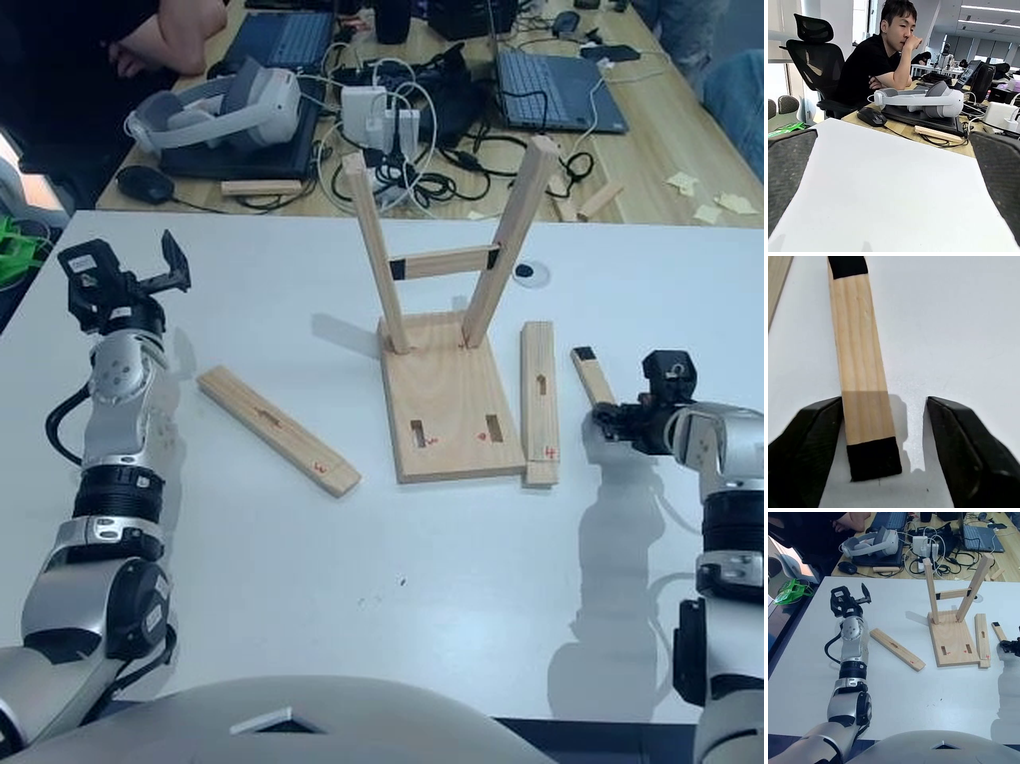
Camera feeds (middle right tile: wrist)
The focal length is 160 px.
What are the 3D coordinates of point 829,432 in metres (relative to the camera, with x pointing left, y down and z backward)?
(0.032, 0.025, -0.076)

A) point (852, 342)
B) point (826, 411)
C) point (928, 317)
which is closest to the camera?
point (826, 411)

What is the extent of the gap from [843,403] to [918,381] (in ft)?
0.17

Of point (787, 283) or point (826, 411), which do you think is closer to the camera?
point (826, 411)

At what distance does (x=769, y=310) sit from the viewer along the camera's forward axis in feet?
0.38

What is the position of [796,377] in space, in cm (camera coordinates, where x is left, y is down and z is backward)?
(6.7, -0.3, -10.6)

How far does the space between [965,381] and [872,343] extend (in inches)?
2.65

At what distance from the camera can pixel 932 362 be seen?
4.50 inches

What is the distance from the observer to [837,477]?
88mm

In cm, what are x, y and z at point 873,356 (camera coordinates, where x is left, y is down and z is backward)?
(1.3, -1.5, -9.8)

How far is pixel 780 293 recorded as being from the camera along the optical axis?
0.416ft

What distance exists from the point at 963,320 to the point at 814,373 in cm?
11.4

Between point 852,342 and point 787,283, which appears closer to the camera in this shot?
point 852,342

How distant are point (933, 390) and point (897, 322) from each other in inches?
2.23

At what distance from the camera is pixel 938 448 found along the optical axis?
0.08 meters

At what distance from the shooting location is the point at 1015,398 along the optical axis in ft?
0.36

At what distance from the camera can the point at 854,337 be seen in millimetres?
100

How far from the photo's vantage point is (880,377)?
0.10 meters

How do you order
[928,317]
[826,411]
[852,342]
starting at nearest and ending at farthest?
[826,411], [852,342], [928,317]

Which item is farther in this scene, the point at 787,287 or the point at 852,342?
the point at 787,287

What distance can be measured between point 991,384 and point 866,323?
93 millimetres

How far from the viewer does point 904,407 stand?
4.09 inches
